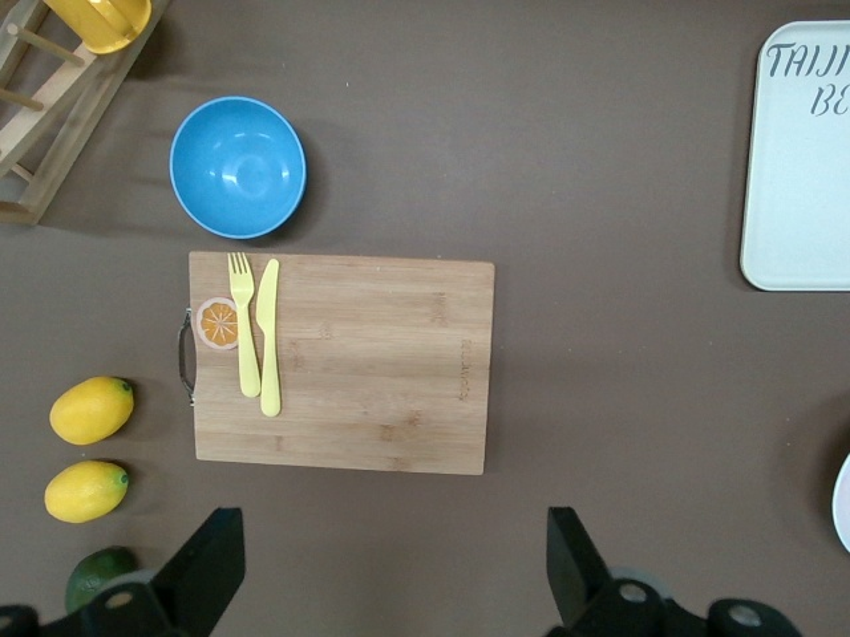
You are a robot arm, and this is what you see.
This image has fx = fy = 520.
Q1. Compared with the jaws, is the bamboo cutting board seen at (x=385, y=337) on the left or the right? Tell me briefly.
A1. Left for the bamboo cutting board.

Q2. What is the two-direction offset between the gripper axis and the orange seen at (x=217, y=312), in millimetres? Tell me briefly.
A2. Go 217 millimeters left and 41 millimeters up.

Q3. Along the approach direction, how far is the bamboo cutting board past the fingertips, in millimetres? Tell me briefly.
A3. Around 389 millimeters forward.

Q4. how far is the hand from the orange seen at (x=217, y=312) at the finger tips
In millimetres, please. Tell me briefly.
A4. It measures 446 millimeters.

